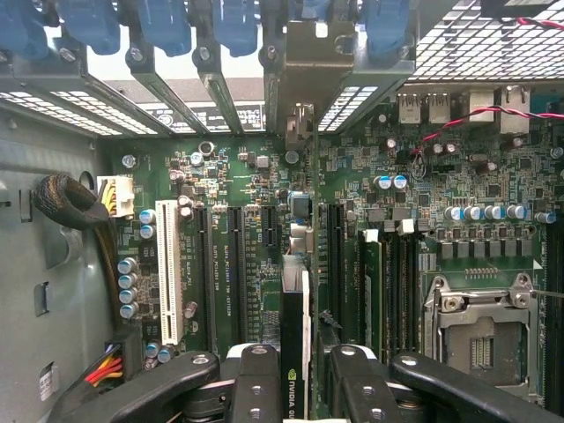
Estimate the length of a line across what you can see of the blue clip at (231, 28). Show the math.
True span: about 1.2 cm
Edge pixels: (214, 29), (256, 27)
Span in the image = sqrt((256 - 214)^2 + (29 - 27)^2) = 42 px
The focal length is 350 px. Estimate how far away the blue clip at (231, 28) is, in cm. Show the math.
Depth = focal length * true span / span in the image = 350 * 1.2 / 42 = 10.0 cm
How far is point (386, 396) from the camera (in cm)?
8.0
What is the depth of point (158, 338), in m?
0.215
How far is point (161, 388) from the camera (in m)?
0.084
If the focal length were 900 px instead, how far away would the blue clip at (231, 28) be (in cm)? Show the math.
Depth = focal length * true span / span in the image = 900 * 1.2 / 42 = 25.7 cm
